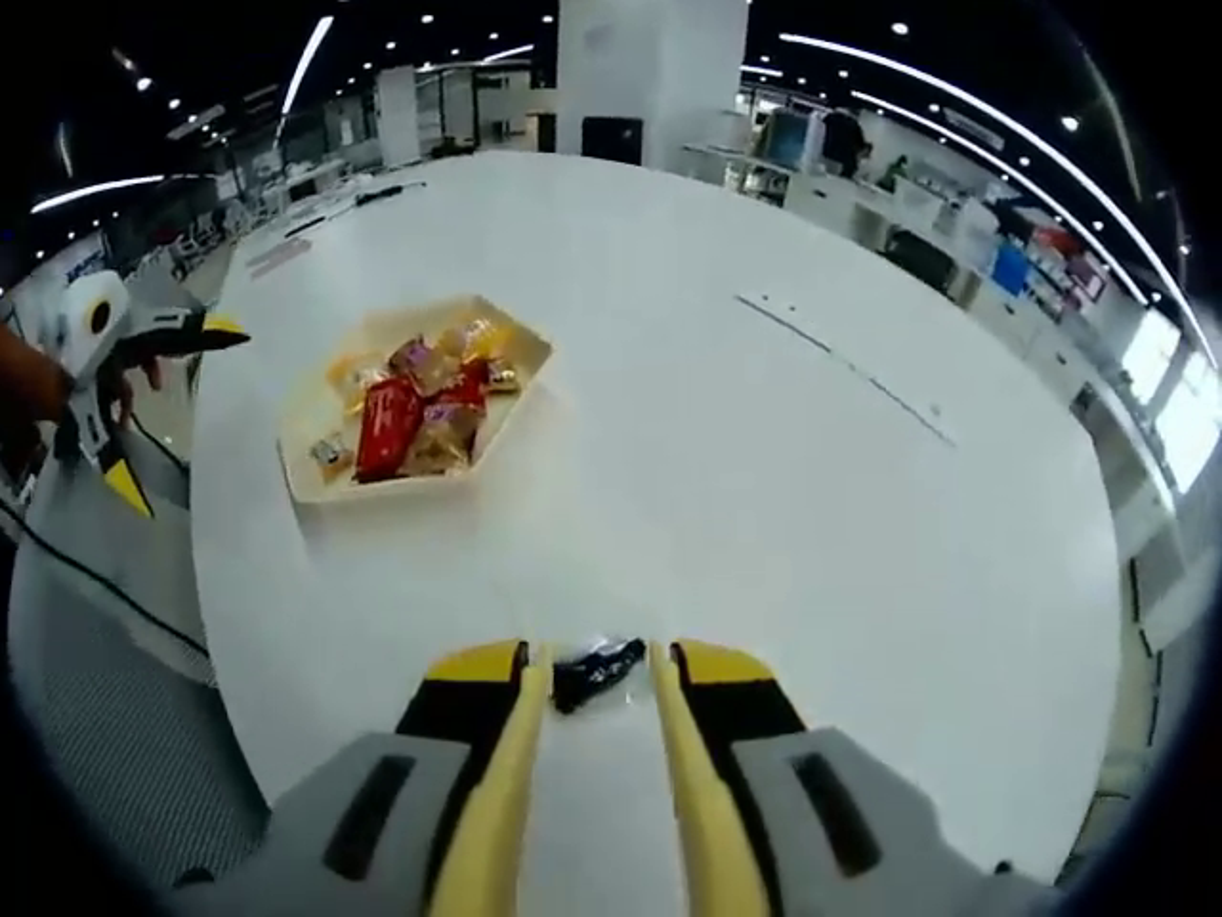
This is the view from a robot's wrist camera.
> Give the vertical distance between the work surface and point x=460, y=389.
2.3 centimeters
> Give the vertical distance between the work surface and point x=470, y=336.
3.8 centimeters
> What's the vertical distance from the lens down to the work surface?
19.5 centimeters
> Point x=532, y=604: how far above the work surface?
0.0 centimeters
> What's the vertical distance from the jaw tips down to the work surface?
6.1 centimeters
